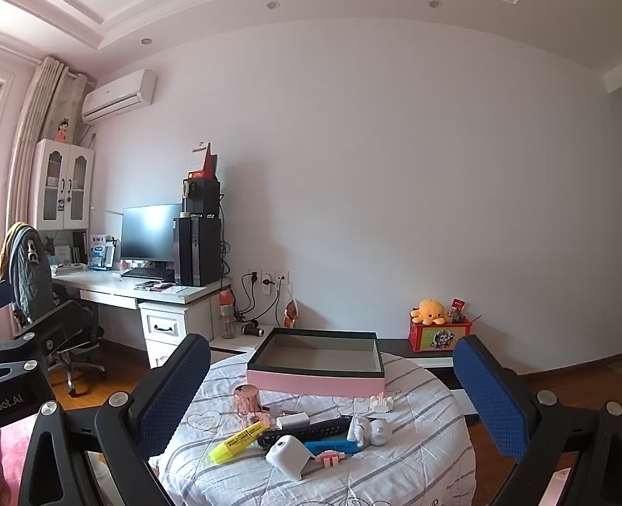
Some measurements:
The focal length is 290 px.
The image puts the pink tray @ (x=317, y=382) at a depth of 0.54 m.
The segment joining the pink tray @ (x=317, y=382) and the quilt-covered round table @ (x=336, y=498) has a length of 0.28 m.
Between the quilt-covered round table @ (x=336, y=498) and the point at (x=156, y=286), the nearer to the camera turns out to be the quilt-covered round table @ (x=336, y=498).
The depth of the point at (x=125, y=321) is 2.00 m.
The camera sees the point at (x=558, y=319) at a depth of 1.47 m.
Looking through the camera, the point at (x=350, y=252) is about 1.68 m away.
